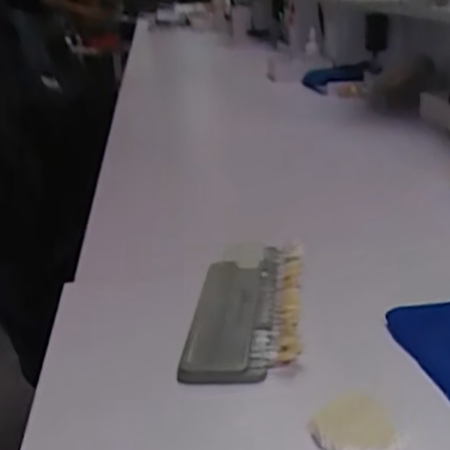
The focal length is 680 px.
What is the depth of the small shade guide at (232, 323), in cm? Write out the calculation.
Endpoints: (241, 245), (240, 383)
Physical span ≈ 9.3 cm
Apparent span = sqrt((241 - 240)^2 + (383 - 245)^2) = 138 px
Distance from the camera = focal length * physical span / apparent span = 680 * 9.3 / 138 = 45.8 cm
